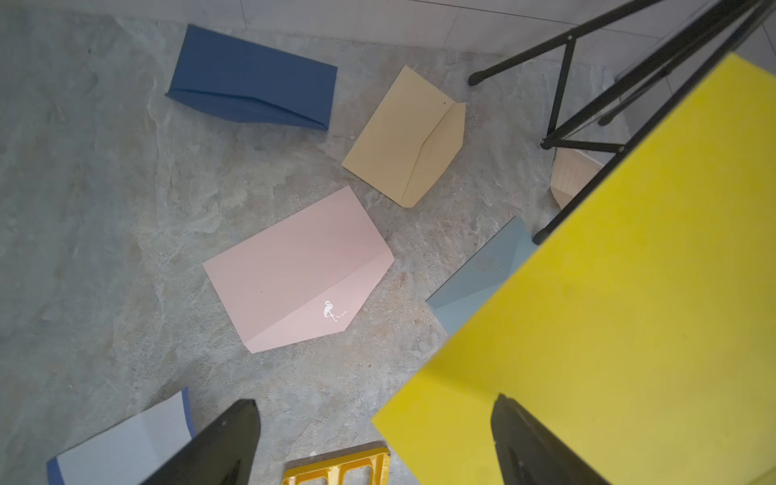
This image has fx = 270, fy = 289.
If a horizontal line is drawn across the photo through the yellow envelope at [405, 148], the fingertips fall below it.
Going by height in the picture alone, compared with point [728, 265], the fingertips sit lower.
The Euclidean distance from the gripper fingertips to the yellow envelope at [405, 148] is 40 cm.
